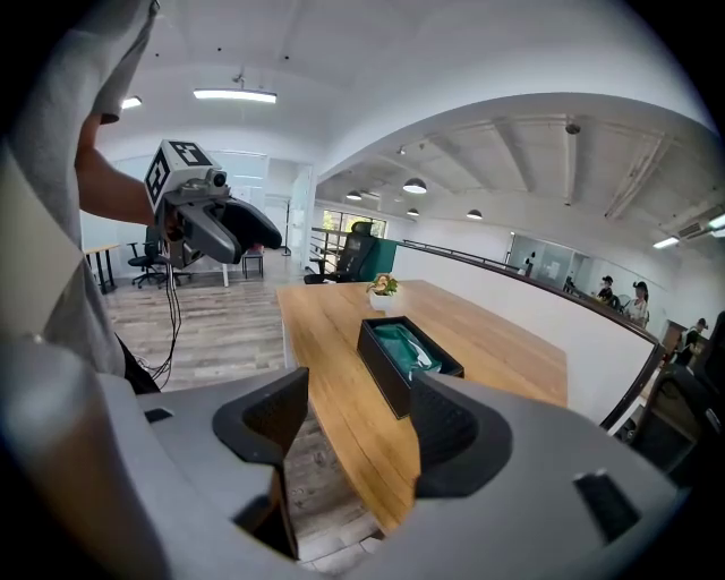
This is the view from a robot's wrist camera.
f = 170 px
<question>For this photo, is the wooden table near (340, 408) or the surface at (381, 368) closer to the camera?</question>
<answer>The wooden table near (340, 408).</answer>
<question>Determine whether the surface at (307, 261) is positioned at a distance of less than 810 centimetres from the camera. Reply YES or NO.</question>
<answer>YES.</answer>
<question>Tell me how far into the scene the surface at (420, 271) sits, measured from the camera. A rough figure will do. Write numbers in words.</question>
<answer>One hundred thirty-three centimetres.</answer>
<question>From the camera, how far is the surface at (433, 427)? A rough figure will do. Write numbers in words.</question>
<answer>Seven centimetres.</answer>
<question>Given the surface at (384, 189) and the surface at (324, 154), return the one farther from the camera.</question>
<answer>The surface at (384, 189).</answer>
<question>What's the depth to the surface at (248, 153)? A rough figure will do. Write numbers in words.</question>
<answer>Two hundred forty-two centimetres.</answer>
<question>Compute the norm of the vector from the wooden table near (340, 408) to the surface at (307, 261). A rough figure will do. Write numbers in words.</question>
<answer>Three hundred ninety-eight centimetres.</answer>
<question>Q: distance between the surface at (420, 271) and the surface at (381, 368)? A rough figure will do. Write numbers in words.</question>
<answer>One hundred thirteen centimetres.</answer>
